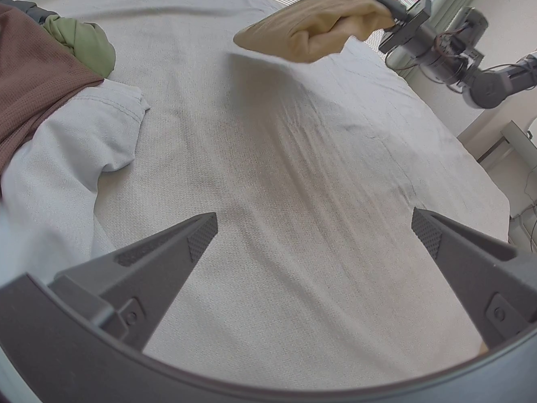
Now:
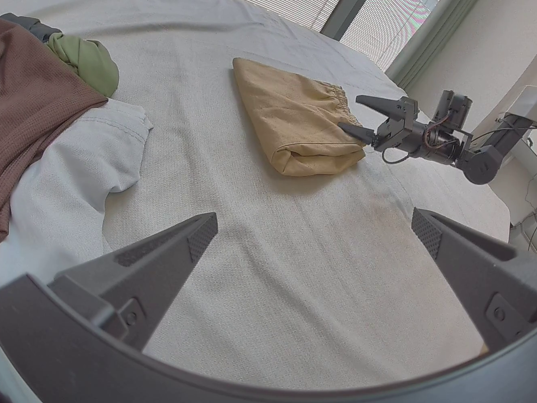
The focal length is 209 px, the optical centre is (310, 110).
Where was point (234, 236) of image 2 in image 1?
[232, 218]
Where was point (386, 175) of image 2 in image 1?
[387, 160]
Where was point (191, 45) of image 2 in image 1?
[189, 29]
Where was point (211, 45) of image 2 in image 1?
[209, 30]
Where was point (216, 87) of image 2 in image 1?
[214, 70]
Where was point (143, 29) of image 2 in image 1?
[140, 14]
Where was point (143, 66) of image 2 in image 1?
[140, 49]
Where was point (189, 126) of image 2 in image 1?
[186, 107]
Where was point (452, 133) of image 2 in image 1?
moved
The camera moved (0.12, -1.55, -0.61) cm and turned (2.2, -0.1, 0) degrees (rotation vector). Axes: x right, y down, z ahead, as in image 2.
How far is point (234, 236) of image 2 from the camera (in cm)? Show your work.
In image 1: (232, 218)
Lens distortion: too large to triangulate
Depth ~ 18.4 cm
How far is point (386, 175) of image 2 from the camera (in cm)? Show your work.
In image 1: (387, 160)
Lens distortion: small
Without the rotation = (387, 160) rotated by (-2.2, 0.1, 0) degrees = (388, 169)
Disparity in y = 169 - 175 = -6 px, too small to triangulate
Depth ~ 41.7 cm
